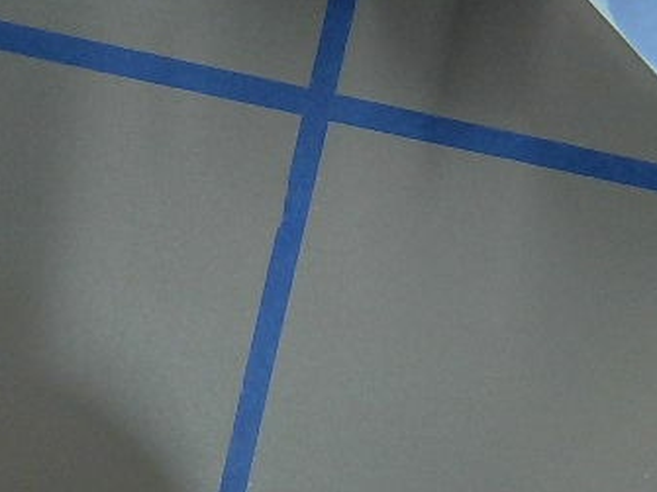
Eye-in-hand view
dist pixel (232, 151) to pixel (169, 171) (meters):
0.024
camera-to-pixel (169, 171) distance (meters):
0.324
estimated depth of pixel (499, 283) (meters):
0.349
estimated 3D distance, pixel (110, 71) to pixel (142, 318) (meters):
0.090
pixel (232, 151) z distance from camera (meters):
0.327
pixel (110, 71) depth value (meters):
0.317
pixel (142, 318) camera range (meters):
0.329
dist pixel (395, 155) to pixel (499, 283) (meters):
0.063
